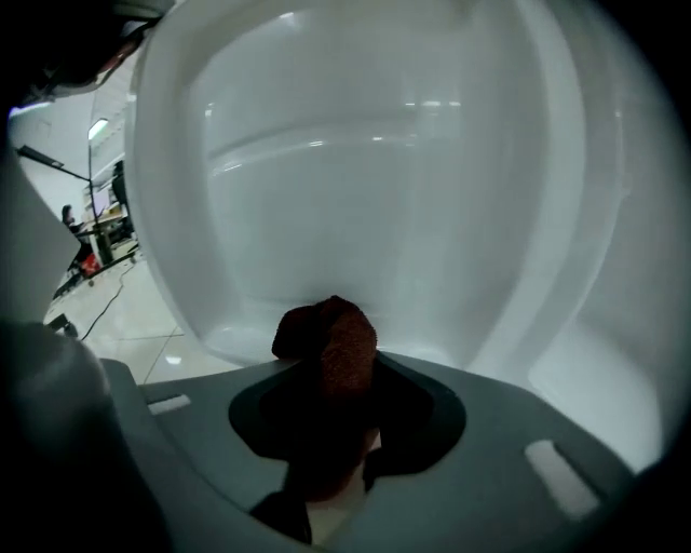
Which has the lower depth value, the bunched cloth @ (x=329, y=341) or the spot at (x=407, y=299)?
bunched cloth @ (x=329, y=341)
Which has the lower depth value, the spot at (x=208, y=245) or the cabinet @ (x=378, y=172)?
cabinet @ (x=378, y=172)
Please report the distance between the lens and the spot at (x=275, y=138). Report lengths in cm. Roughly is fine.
8
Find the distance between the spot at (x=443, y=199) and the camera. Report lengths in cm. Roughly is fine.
8
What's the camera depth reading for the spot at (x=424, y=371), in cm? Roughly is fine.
7
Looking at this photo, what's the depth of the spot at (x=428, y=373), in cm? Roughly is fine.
7
